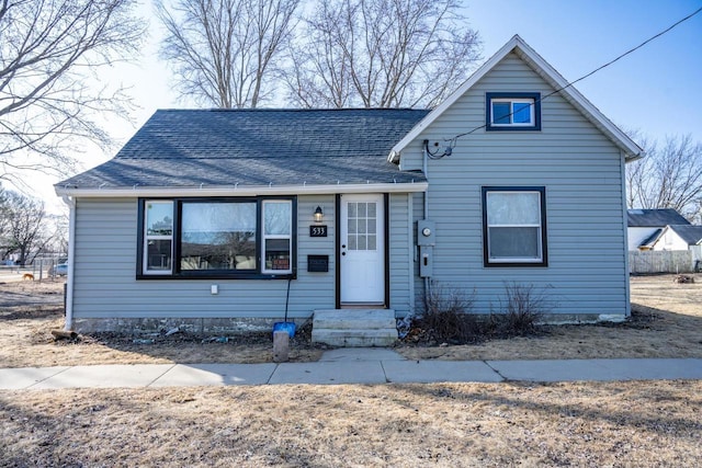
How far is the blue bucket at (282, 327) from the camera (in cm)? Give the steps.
Edge pixels: (272, 329), (296, 329)
Real size ~ 41.6 cm
Size in the image = 296 - 272 = 24 px
Focal length ~ 420 px
Distance from the camera = focal length * real size / size in the image = 420 * 41.6 / 24 = 728.0 cm
